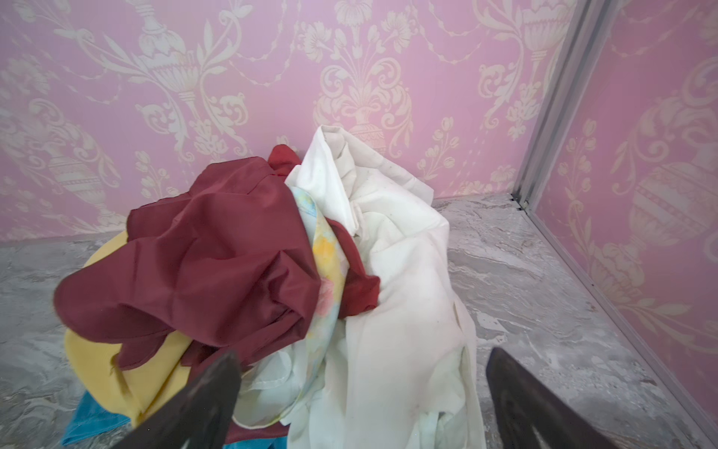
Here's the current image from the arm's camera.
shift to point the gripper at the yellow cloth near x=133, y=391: 21.1 centimetres to the left, 15.4 centimetres down
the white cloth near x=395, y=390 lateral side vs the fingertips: Right
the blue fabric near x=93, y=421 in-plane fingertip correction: 28.5 centimetres to the left, 21.7 centimetres down
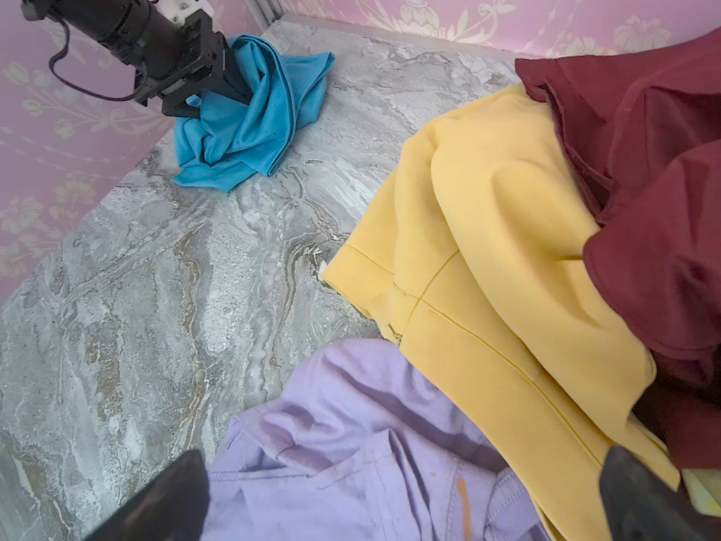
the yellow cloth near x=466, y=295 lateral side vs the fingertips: Right
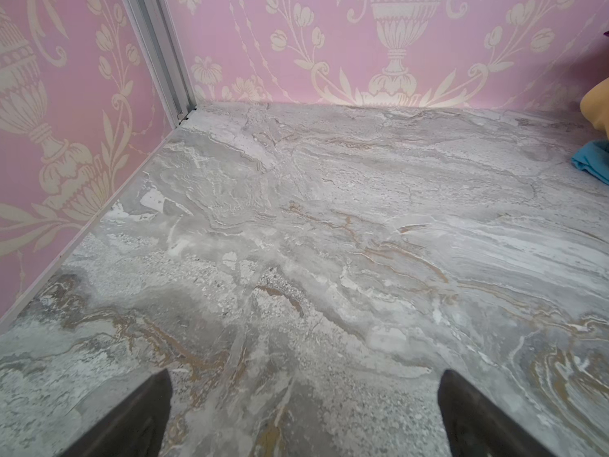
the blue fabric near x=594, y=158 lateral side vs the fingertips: Right
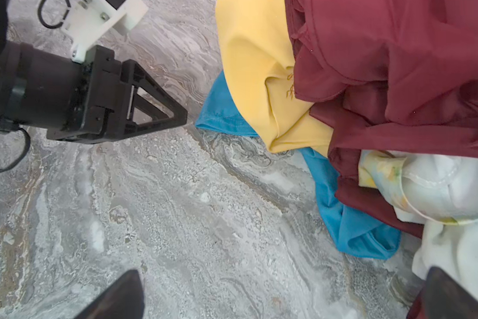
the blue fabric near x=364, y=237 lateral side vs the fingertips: Right
